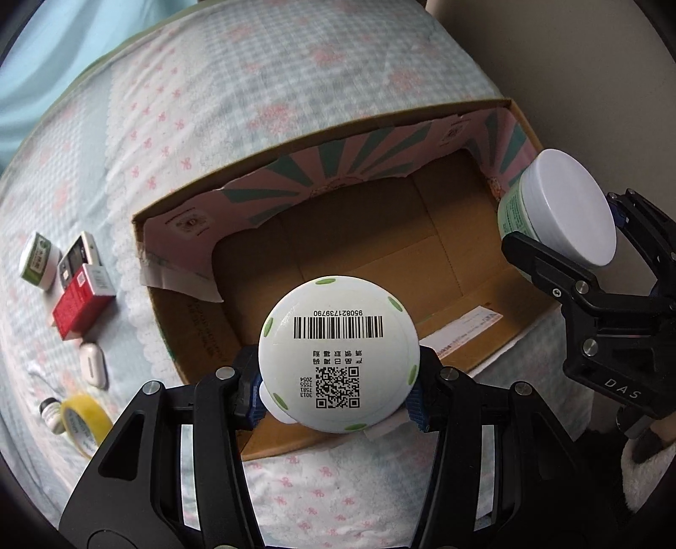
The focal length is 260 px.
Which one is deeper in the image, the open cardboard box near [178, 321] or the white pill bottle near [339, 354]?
The open cardboard box
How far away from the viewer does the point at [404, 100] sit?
0.265 m
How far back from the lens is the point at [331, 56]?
0.264 m
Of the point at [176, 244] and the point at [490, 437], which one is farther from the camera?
The point at [490, 437]
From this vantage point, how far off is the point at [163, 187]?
0.230 m
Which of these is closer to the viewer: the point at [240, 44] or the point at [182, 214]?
The point at [182, 214]
